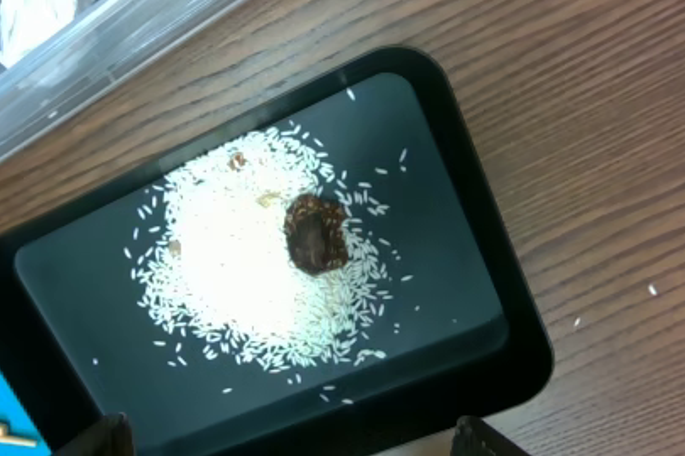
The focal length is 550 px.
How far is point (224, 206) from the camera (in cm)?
30.1
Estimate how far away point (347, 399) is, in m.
0.33
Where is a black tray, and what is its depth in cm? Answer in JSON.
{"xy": [232, 443], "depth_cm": 34.2}
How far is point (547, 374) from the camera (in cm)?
27.3
